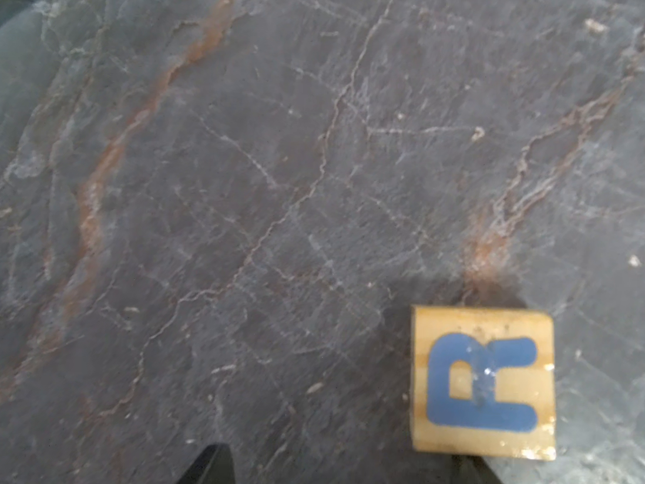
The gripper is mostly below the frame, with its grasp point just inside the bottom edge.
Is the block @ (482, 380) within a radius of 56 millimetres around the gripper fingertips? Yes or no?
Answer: yes
